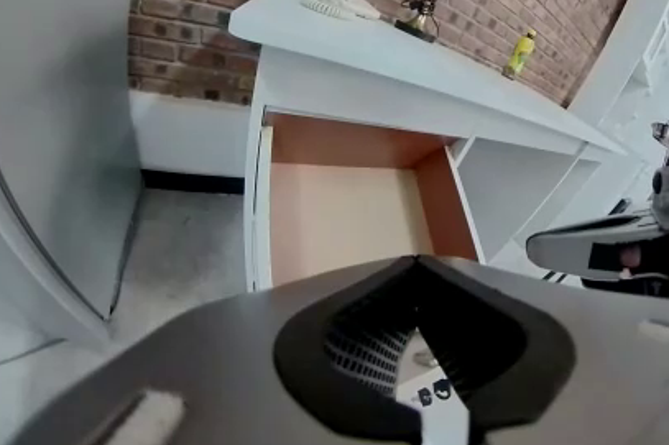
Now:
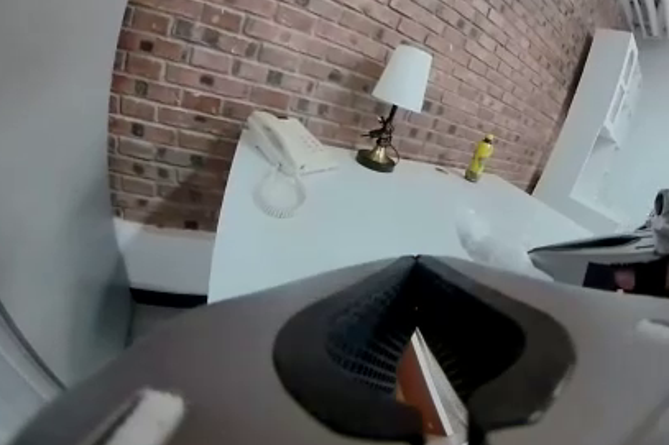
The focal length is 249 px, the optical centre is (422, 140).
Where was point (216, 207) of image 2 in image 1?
[242, 76]
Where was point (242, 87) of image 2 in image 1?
out of view
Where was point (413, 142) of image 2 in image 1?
[452, 28]
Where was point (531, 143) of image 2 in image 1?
[567, 65]
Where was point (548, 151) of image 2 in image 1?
[581, 79]
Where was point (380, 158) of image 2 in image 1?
[421, 25]
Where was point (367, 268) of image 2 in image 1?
on the gripper
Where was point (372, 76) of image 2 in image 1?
out of view
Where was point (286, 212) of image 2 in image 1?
[331, 14]
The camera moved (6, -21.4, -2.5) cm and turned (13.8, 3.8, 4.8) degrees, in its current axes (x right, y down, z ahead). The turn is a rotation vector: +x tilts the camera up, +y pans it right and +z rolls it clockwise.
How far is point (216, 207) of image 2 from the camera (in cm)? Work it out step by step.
Same point in image 1: (242, 76)
Lens distortion: too large to triangulate
Estimated depth ≈ 66.1 cm
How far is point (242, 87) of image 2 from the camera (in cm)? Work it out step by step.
Same point in image 1: out of view, so can't triangulate
Estimated depth ≈ 61.2 cm
